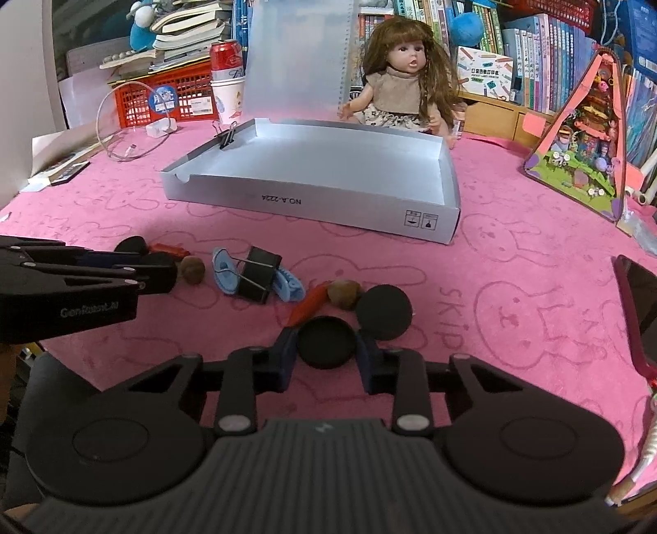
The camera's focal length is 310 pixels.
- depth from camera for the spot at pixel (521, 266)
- Approximately 9.1 inches
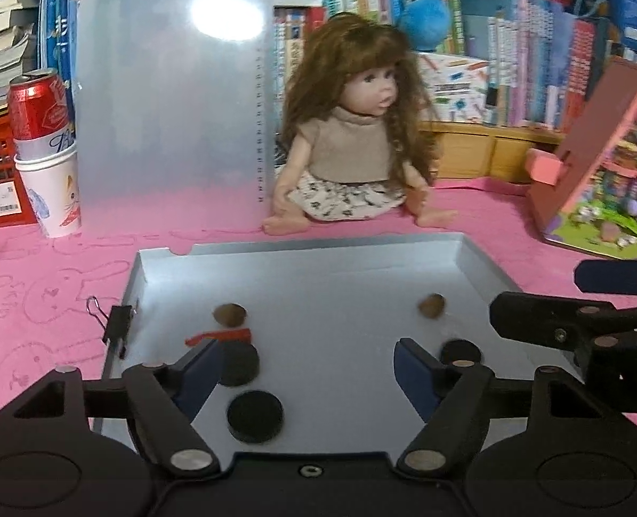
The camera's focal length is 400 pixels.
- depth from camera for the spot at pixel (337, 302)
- Approximately 12.5 inches
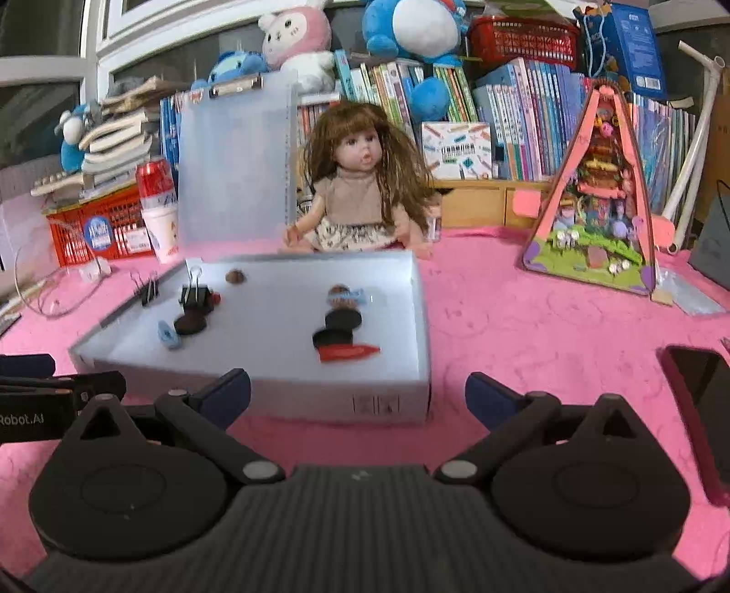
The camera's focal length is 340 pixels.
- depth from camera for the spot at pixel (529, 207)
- Approximately 15.8 inches
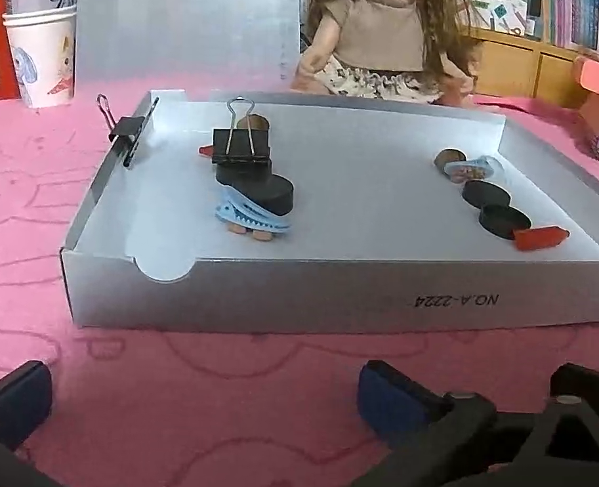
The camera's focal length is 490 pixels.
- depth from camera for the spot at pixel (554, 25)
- Approximately 22.3 inches
